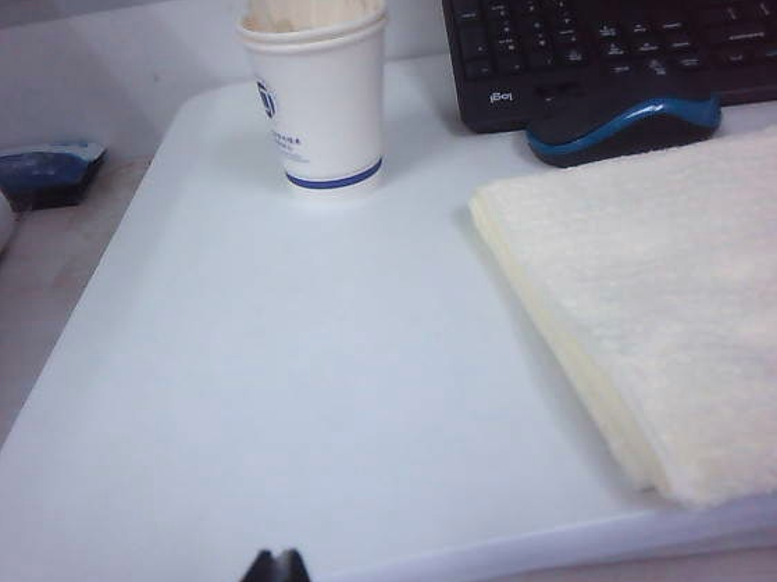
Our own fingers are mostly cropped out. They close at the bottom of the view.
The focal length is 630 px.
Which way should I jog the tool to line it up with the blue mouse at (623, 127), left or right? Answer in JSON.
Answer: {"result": "right"}
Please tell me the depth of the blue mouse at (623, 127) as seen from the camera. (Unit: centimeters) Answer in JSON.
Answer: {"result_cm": 32.0}
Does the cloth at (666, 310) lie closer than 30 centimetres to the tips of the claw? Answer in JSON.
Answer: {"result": true}
